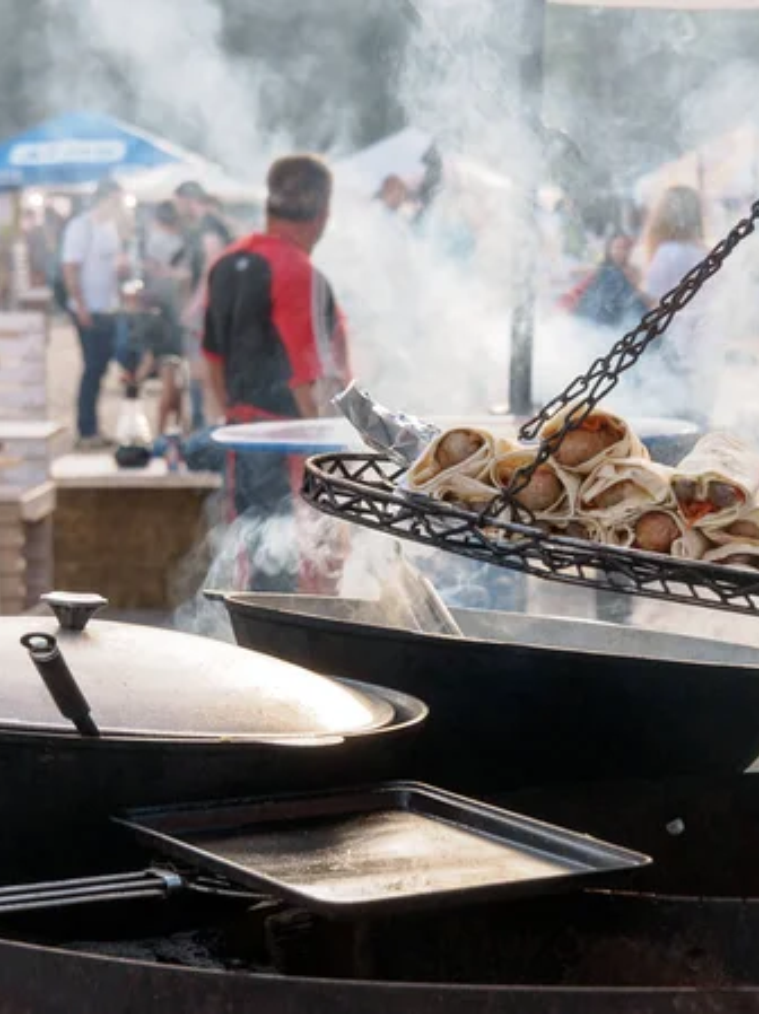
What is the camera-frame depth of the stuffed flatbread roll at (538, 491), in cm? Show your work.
Opposite edges: (504, 452), (571, 515)
Physical size parallel to the image plane ≈ 10.2 cm
Size in the image = √((571 - 504)² + (515 - 452)²) = 92 px
Focal length ≈ 2000 px
Depth = focal length × physical size / size in the image = 2000 × 10.2 / 92 = 221.7 cm
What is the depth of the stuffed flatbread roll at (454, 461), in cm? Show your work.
Opposite edges: (407, 470), (494, 470)
Physical size parallel to the image plane ≈ 9.7 cm
Size in the image = 494 - 407 = 87 px
Depth = focal length × physical size / size in the image = 2000 × 9.7 / 87 = 223.0 cm
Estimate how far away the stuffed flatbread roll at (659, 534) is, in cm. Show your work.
Opposite edges: (626, 528), (698, 541)
Physical size parallel to the image plane ≈ 7.9 cm
Size in the image = √((698 - 626)² + (541 - 528)²) = 73 px
Depth = focal length × physical size / size in the image = 2000 × 7.9 / 73 = 216.4 cm
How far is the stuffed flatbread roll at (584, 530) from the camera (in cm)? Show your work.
Opposite edges: (554, 530), (616, 544)
Physical size parallel to the image plane ≈ 6.9 cm
Size in the image = √((616 - 554)² + (544 - 530)²) = 64 px
Depth = focal length × physical size / size in the image = 2000 × 6.9 / 64 = 215.6 cm
